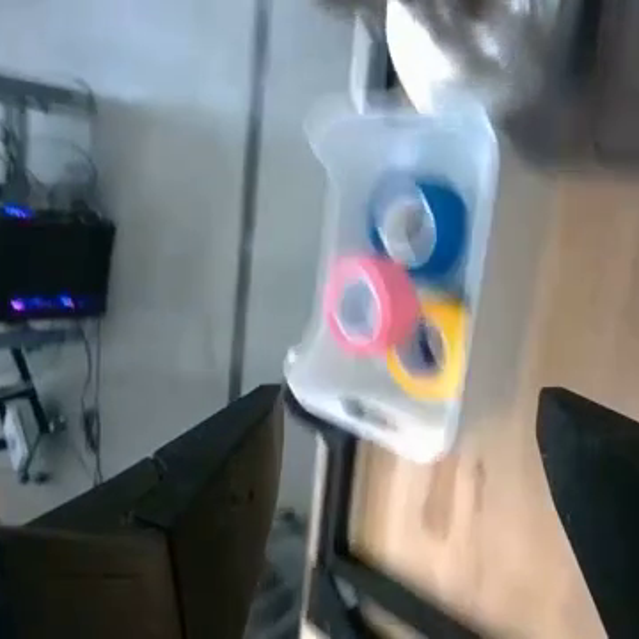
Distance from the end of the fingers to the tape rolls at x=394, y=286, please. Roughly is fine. about 24 centimeters
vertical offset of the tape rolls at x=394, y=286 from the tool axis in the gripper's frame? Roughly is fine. 4 centimeters down
